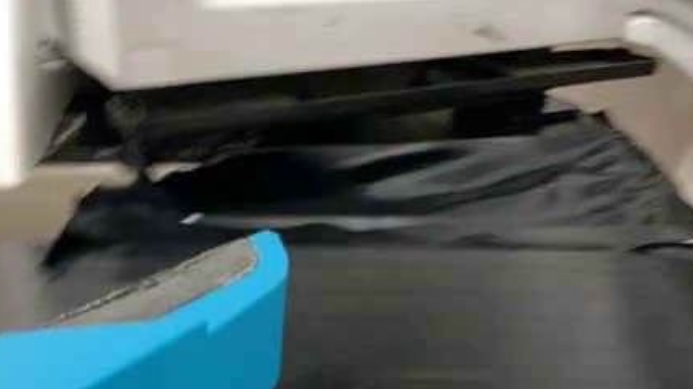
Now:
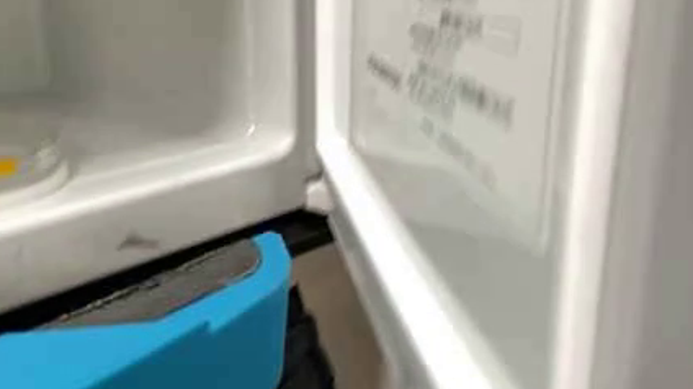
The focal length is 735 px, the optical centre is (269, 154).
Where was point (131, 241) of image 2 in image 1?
[484, 30]
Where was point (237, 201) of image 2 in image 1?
[568, 18]
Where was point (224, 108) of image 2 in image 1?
out of view
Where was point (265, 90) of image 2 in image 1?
out of view
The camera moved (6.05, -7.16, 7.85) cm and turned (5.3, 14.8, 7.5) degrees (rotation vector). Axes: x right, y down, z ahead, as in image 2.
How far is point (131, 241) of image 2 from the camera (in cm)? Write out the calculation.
Match in image 1: (484, 30)
Lens distortion: small
Without the rotation = (484, 30) rotated by (-5.3, -14.8, -7.5) degrees = (275, 89)
Shift in y = 89 − 241 = -152 px
Pixels from centre = 89 − 154 = -65 px
Depth = (focal length × move down − pixels from centre × move ahead) / shift = (735 × (-7.16) − (-65) × 7.85) / (-152) = (-5262.6 − (-510.25)) / (-152) = -4752.35 / (-152) = 31.3 cm
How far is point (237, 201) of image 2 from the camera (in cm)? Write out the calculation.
Match in image 1: (568, 18)
Lens distortion: small
Without the rotation = (568, 18) rotated by (-5.3, -14.8, -7.5) degrees = (347, 71)
Shift in y = 71 − 201 = -130 px
Pixels from centre = 71 − 154 = -83 px
Depth = (focal length × move down − pixels from centre × move ahead) / shift = (735 × (-7.16) − (-83) × 7.85) / (-130) = (-5262.6 − (-651.55)) / (-130) = -4611.05 / (-130) = 35.5 cm
